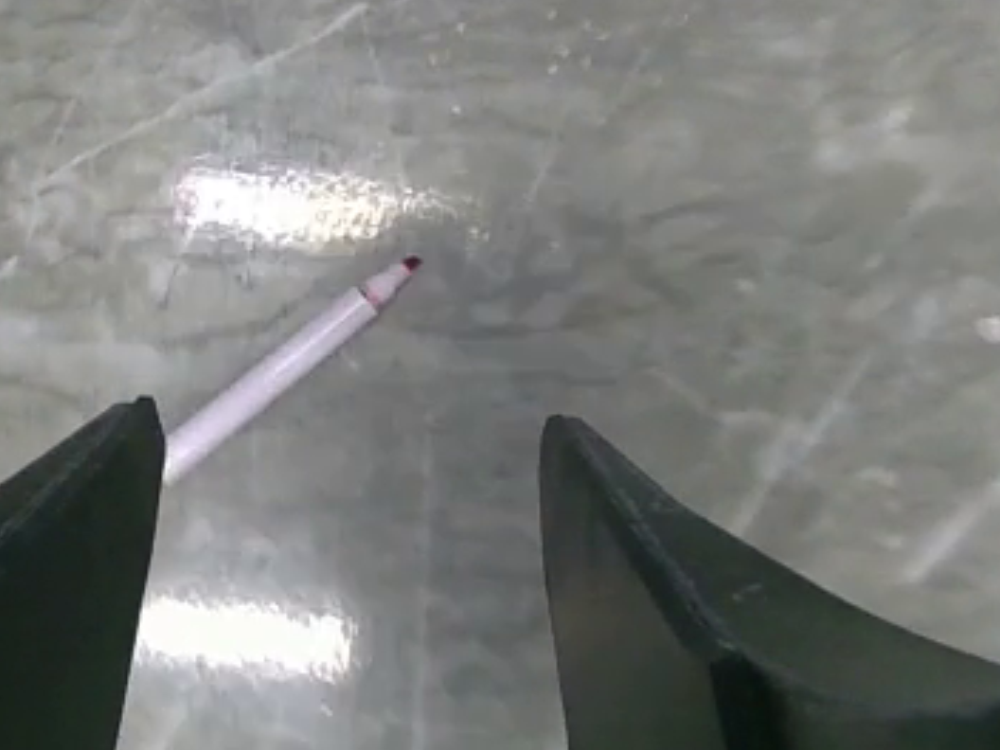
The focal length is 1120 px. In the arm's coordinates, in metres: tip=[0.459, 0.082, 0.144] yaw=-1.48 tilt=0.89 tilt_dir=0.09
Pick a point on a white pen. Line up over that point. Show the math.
White pen: at (308, 348)
Spot straight below the gripper: (375, 382)
Error right in the image ≈ -0.016 m
Error up in the image ≈ 0.009 m
Image right, in the arm's axes = (cos(yaw), sin(yaw)) = (cos(-1.48), sin(-1.48)) = (0.091, -0.996)
Image up, in the arm's axes = (-sin(yaw), cos(yaw)) = (0.996, 0.091)
Move = error right × image right + error up × image up = -0.016 × (0.091, -0.996) + 0.009 × (0.996, 0.091) = (0.008, 0.017) m
New position = tip + move = (0.459, 0.082) + (0.008, 0.017) = (0.467, 0.099) m
Length of the move = √(0.008² + 0.017²) = 0.019 m
Lined up already (within 0.02 m)? 0.019 < 0.02, so yes
